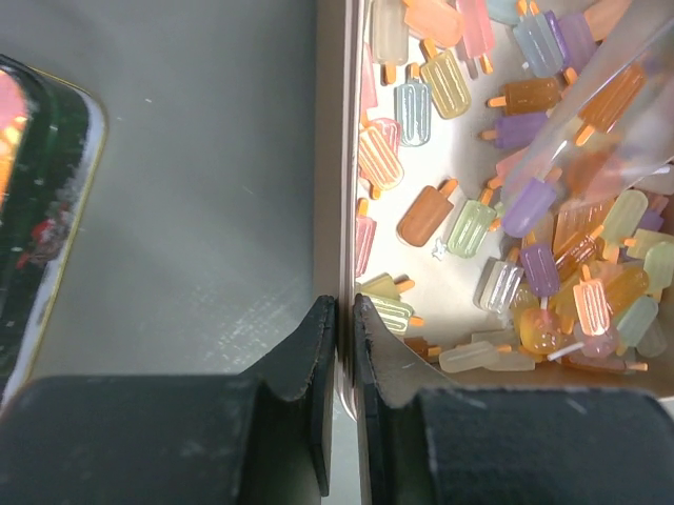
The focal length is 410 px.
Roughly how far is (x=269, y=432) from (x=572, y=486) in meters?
0.029

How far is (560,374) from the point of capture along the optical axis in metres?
0.214

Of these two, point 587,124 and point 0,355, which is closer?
point 0,355

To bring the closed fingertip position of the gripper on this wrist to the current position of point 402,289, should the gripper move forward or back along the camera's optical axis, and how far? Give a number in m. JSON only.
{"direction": "forward", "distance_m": 0.054}

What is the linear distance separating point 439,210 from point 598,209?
83 millimetres

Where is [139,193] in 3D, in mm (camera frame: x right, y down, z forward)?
(-92, -27, 185)

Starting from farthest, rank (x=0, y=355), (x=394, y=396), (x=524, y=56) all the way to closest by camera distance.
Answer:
1. (x=524, y=56)
2. (x=0, y=355)
3. (x=394, y=396)

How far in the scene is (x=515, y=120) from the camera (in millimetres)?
193

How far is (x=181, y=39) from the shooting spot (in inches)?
6.85

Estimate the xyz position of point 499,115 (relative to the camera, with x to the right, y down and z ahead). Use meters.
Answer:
(0.074, -0.065, 0.193)

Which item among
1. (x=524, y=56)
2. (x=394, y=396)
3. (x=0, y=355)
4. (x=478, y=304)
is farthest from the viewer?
(x=478, y=304)

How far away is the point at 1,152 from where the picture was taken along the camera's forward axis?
0.535ft

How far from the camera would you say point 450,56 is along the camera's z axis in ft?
0.599

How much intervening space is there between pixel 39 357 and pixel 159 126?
4.87 inches

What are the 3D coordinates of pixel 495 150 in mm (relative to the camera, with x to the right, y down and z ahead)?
(73, -49, 197)

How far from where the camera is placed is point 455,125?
191 millimetres

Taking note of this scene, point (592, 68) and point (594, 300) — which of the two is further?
point (594, 300)

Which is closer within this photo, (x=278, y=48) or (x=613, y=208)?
(x=278, y=48)

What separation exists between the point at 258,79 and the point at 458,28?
91mm

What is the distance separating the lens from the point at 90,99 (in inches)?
6.69

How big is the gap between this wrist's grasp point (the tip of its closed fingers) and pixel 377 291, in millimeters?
54

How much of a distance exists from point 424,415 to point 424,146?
16.9cm

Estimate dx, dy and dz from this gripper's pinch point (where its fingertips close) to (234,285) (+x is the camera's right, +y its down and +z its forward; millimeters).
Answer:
(-54, -3, 51)

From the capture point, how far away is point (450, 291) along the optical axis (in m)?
0.209

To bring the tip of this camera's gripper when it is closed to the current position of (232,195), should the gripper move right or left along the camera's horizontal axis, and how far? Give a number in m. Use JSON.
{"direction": "left", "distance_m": 0.052}

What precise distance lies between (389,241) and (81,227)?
0.141 metres

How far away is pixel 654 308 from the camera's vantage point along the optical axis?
21.9 cm
